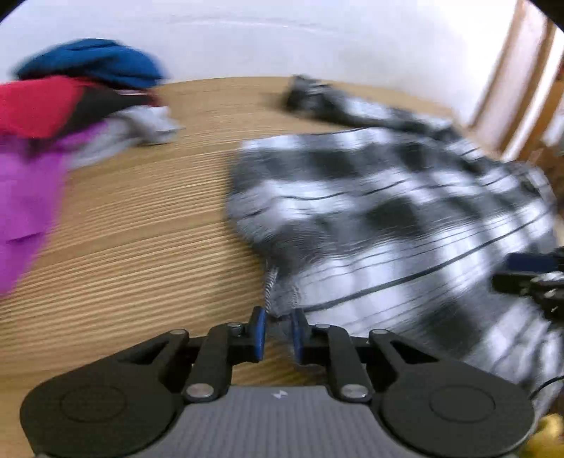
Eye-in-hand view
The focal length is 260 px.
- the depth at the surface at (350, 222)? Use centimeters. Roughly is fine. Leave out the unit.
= 26
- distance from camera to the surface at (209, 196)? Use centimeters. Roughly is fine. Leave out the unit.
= 27
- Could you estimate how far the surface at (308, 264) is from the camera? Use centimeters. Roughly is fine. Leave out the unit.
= 21
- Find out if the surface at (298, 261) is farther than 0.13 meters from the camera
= yes
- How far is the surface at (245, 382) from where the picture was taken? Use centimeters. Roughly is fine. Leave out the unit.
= 17
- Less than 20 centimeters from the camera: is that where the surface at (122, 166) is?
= no
